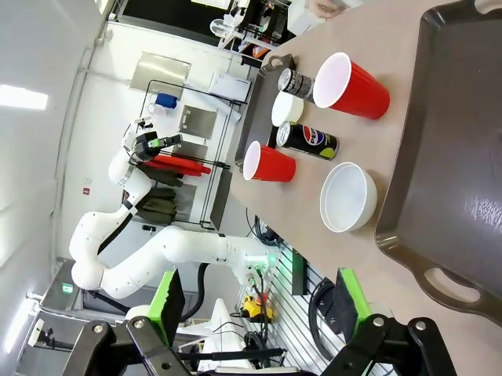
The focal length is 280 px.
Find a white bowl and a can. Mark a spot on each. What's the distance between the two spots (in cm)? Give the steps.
White bowl: at (349, 189), depth ~ 48.6 cm
Can: at (295, 136), depth ~ 50.7 cm
Gap across the image ~ 13.5 cm
Depth gap = 50.7 - 48.6 = 2.1 cm
Straight-line distance = sqrt(gap across the image**2 + depth gap**2) = sqrt(13.5**2 + 2.1**2) = 13.7 cm
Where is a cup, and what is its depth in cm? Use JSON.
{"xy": [346, 88], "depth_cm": 38.0}
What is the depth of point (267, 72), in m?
0.954
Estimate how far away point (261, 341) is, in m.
0.884
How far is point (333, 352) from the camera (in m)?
0.628
